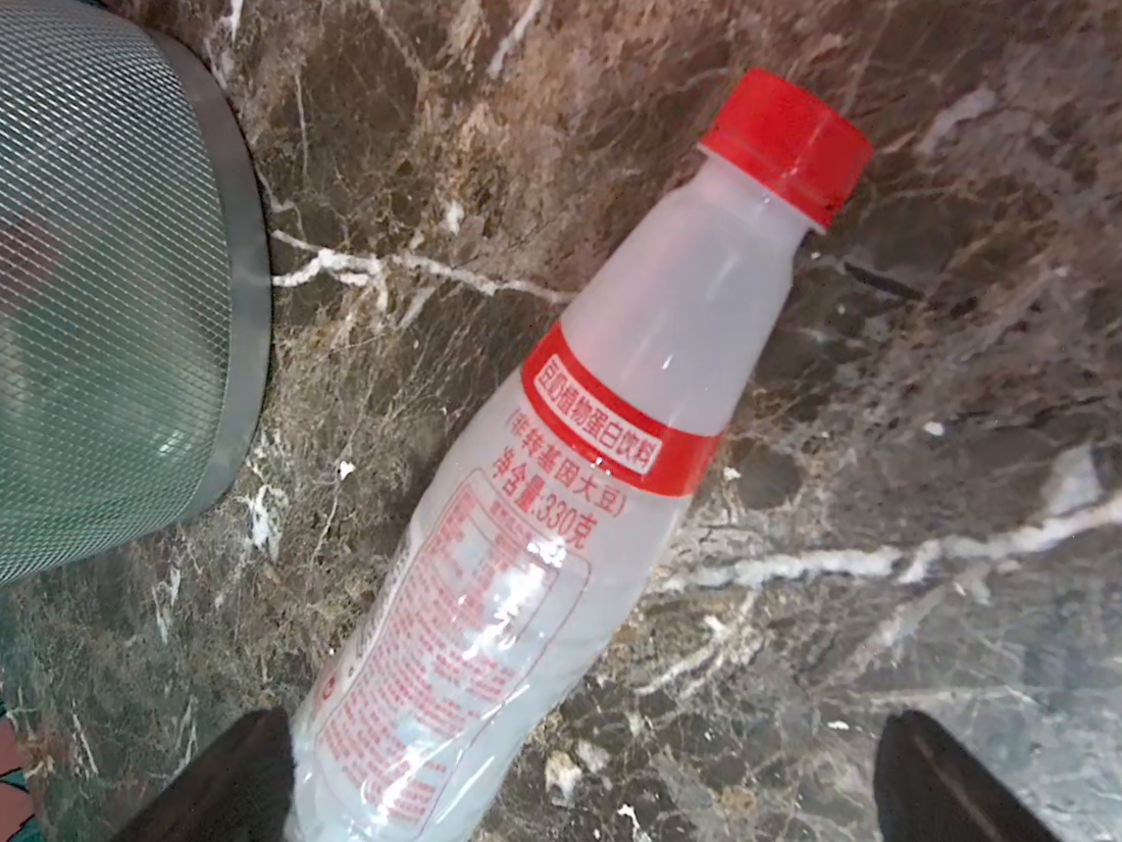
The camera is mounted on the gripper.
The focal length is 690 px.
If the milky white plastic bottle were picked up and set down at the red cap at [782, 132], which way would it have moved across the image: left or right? right
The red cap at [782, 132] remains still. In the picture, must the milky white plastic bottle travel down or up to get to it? up
